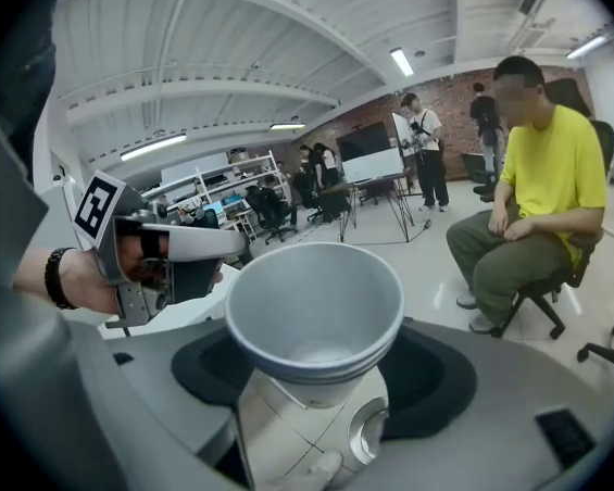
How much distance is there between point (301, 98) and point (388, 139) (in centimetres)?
215.3

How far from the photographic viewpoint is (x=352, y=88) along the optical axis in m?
2.907

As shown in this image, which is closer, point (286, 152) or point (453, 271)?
point (453, 271)

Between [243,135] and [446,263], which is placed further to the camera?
[243,135]

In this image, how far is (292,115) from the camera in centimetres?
374.6

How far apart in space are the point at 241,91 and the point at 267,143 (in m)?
2.587

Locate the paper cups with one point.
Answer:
[315, 319]

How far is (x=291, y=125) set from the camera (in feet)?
12.412

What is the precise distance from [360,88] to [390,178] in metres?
3.626

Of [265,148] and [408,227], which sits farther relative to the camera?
[265,148]

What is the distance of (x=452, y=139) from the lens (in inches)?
98.17

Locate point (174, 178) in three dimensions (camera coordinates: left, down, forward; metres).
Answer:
(3.454, -1.664, 3.405)

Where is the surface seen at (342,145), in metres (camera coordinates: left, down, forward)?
(-0.880, -2.515, 3.602)

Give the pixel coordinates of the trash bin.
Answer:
(368, 436)

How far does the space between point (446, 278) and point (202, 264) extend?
4.738 feet

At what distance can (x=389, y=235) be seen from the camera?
190.3cm

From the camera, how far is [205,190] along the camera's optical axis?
3011 mm

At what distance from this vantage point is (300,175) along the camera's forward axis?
3.316 meters

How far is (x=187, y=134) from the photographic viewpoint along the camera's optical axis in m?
2.649
